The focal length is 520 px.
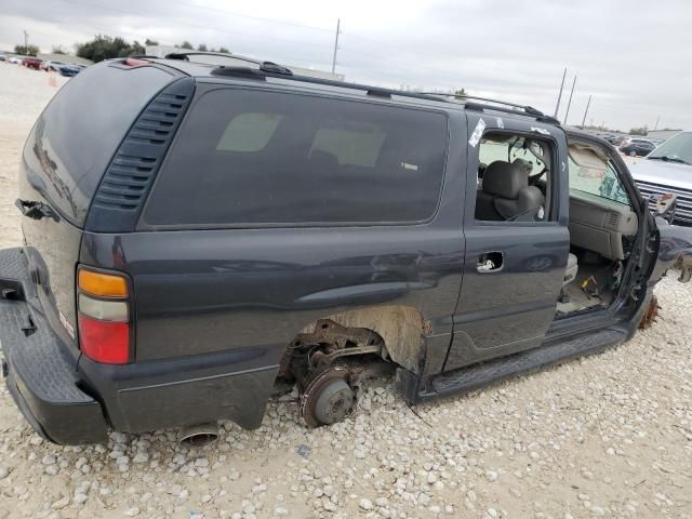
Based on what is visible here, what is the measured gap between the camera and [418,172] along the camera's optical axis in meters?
2.68

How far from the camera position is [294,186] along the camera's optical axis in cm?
227

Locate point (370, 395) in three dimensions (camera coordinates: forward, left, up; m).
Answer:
(3.30, -0.15, -0.86)

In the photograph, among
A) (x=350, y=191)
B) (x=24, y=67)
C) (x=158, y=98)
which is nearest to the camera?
(x=158, y=98)

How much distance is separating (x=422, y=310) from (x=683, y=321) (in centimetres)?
416

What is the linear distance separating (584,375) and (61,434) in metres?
3.54

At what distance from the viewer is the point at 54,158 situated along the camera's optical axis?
91.1 inches

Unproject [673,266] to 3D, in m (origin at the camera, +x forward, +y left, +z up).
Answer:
(4.67, -2.93, -0.06)

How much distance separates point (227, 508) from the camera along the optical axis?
2.34 meters

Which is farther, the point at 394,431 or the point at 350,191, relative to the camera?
the point at 394,431

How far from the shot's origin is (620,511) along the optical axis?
105 inches

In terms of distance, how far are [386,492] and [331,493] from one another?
277mm

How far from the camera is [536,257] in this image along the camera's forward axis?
3.21m

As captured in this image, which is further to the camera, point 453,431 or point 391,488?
point 453,431

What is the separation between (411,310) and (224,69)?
1.51m

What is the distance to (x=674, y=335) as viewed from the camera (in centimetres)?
504

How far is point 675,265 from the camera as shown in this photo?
15.6ft

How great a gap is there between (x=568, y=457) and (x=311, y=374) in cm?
159

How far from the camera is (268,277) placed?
2.18 metres

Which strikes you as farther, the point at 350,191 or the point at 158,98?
the point at 350,191

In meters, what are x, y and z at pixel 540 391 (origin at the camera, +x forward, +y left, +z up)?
(3.68, -1.37, -0.94)

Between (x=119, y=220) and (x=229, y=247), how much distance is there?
0.42m

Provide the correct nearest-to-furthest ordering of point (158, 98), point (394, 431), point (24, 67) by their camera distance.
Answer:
1. point (158, 98)
2. point (394, 431)
3. point (24, 67)
